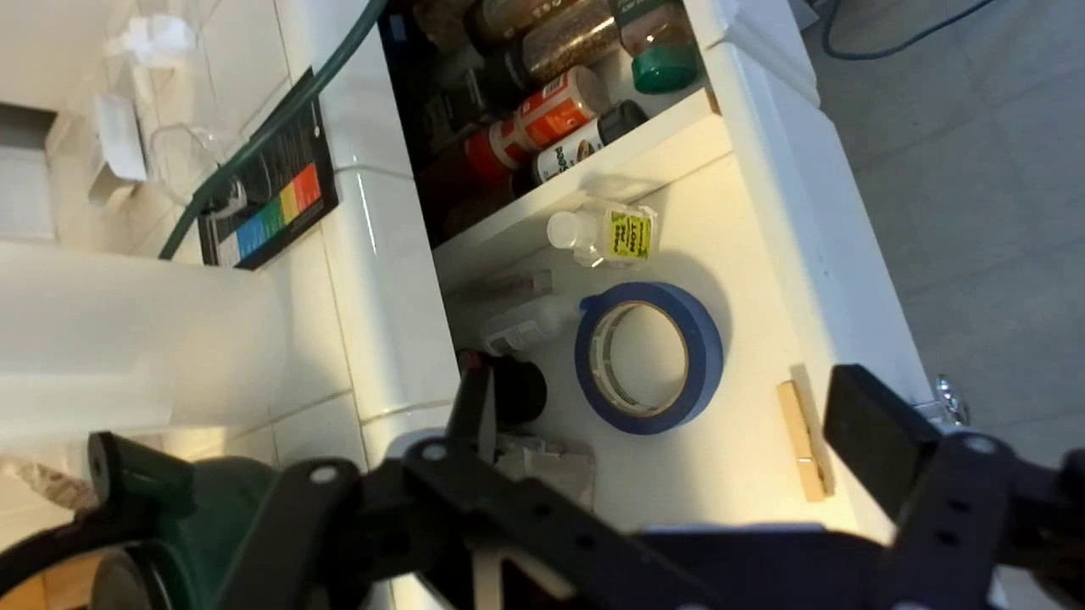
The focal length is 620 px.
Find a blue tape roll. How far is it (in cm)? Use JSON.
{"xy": [638, 418], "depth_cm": 43.0}
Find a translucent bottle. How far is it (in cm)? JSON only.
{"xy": [608, 231], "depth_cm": 39.9}
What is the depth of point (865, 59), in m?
1.015
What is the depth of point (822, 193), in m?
0.303
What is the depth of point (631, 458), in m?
0.461
